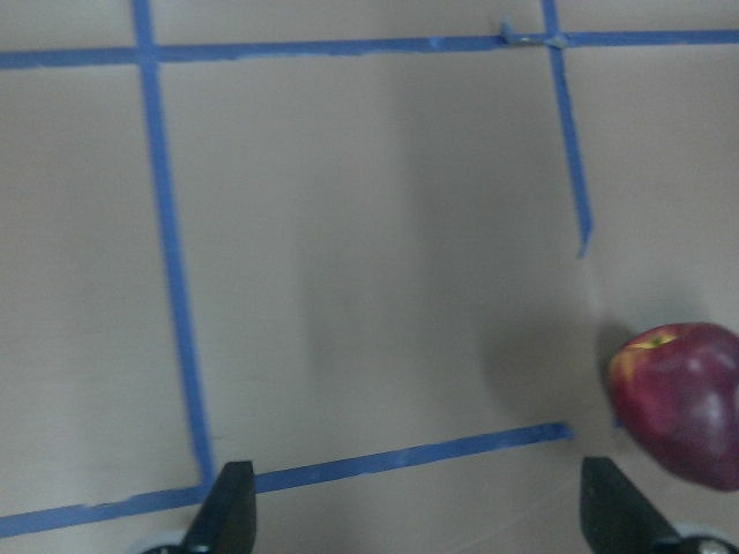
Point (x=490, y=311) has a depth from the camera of 32cm.
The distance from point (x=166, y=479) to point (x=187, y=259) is 12cm.
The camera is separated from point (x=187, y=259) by 29cm.
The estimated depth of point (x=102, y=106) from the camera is 29cm.
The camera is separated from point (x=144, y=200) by 29cm.
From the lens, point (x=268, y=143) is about 30cm away.
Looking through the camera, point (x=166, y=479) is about 28cm away.
